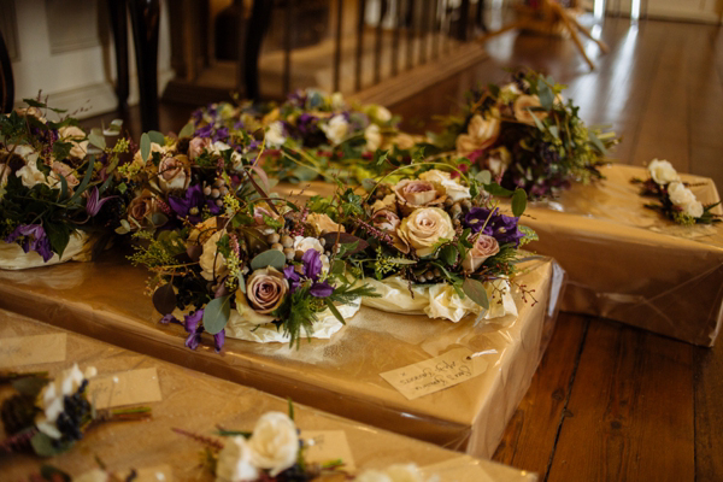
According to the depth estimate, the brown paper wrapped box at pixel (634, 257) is 1.33 m from the camera.
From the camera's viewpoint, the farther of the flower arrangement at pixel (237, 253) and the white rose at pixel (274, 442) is the flower arrangement.
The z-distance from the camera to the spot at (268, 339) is 1.05 m.
